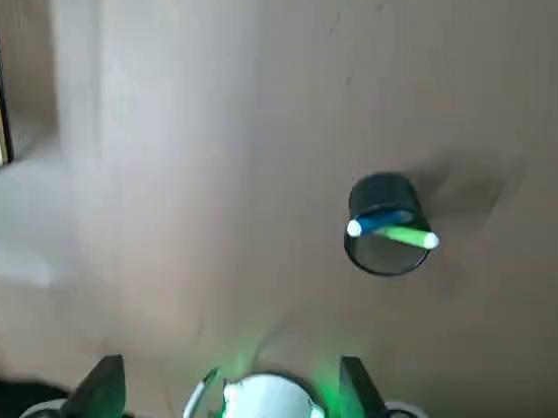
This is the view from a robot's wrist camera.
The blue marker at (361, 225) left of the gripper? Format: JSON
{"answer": false}
